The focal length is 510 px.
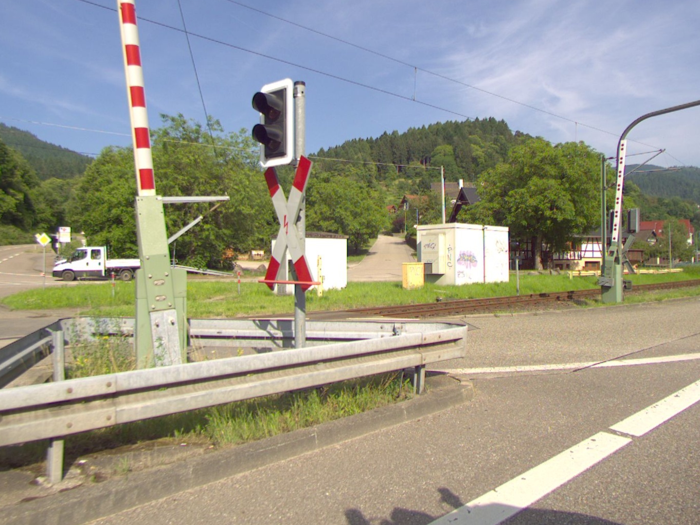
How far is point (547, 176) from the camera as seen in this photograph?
45788mm

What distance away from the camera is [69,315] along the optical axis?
5.88 metres

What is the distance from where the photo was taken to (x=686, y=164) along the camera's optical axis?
27.5m

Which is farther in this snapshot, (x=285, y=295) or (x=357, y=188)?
(x=357, y=188)

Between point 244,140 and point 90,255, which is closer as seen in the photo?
point 90,255

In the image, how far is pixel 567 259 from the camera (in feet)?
187

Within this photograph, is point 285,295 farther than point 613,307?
Yes

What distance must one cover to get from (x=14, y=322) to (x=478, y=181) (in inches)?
1736

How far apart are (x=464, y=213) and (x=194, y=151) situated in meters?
26.7

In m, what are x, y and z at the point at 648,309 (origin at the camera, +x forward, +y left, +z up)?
(14.09, -8.07, -1.22)

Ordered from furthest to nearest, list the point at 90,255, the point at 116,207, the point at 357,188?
the point at 357,188, the point at 116,207, the point at 90,255

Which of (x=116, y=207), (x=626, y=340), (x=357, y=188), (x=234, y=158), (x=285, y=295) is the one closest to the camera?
(x=626, y=340)

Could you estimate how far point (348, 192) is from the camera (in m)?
66.8

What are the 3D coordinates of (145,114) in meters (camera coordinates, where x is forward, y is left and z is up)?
(5.02, 2.05, 1.42)

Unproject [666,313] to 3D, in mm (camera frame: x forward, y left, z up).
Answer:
(13181, -7983, -1235)

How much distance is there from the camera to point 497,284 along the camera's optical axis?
25669 millimetres

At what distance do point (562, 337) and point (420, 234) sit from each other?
1756cm

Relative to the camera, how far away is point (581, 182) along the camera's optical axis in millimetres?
42940

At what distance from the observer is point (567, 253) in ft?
187

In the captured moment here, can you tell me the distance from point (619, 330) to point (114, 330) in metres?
8.76

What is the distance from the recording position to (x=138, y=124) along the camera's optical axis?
500 cm

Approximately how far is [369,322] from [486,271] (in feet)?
56.3

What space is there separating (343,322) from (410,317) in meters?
2.57
